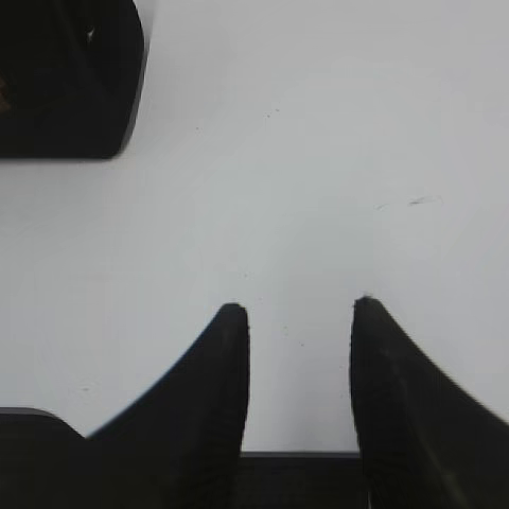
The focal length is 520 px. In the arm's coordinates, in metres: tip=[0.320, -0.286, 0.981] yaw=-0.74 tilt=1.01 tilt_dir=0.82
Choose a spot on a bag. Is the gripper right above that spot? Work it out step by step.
Bag: pixel (52, 86)
Going straight down, the gripper lands at: (294, 483)
Gap right in the picture: about -0.169 m
Gap up in the picture: about 0.250 m
Picture right, in the arm's axes = (cos(yaw), sin(yaw)) = (cos(-0.74), sin(-0.74)) = (0.738, -0.674)
Picture up, in the arm's axes = (-sin(yaw), cos(yaw)) = (0.674, 0.738)
Move = gap right * picture right + gap up * picture up = -0.169 * (0.738, -0.674) + 0.250 * (0.674, 0.738) = (0.044, 0.298) m
New position = tip + move = (0.320, -0.286) + (0.044, 0.298) = (0.364, 0.012) m
Length of the move = sqrt(0.044^2 + 0.298^2) = 0.301 m
Lined up (within 0.02 m)? 0.301 >= 0.02, so no
